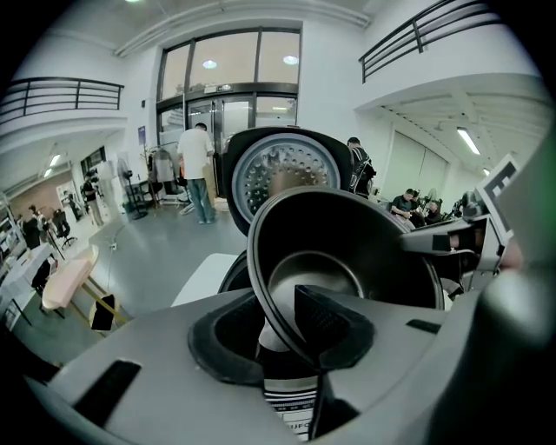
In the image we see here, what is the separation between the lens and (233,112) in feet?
7.401

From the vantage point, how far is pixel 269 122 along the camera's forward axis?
7.929ft

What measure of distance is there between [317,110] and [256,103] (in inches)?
50.54

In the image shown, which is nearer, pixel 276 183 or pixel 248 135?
pixel 248 135

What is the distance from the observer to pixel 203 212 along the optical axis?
7.009 ft

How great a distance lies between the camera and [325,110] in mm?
2095

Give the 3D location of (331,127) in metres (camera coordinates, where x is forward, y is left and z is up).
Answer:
(2.243, -1.079, 1.950)

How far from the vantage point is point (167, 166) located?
2354mm

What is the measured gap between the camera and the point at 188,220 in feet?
7.415

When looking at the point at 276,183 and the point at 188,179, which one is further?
the point at 188,179

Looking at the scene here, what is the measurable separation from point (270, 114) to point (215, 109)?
3.987ft

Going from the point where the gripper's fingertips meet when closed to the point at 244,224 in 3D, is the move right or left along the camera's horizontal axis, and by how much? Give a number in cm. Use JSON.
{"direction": "left", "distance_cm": 8.8}

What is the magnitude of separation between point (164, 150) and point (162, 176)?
60.9 centimetres

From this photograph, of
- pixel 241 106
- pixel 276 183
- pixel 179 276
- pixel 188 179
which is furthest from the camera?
pixel 241 106

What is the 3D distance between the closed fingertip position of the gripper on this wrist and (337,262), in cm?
11.3

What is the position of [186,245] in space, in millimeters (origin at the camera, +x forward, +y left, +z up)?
(1709, 1376, -347)

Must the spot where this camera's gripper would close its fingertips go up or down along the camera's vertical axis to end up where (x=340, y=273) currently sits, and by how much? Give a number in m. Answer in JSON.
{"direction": "down", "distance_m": 0.023}

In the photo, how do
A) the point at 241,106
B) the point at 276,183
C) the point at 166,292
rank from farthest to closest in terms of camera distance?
1. the point at 241,106
2. the point at 166,292
3. the point at 276,183

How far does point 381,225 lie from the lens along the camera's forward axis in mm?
153

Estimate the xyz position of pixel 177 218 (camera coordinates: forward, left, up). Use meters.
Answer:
(2.291, 2.057, 0.076)

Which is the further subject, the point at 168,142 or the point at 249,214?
the point at 168,142

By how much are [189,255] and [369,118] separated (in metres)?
4.208

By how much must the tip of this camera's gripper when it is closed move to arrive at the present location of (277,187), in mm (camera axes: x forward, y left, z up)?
(160, 10, 127)

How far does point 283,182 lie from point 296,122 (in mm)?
2826

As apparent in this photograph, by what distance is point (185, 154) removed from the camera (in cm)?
156.3

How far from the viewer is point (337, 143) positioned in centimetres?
20.9

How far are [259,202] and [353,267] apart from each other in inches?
8.73
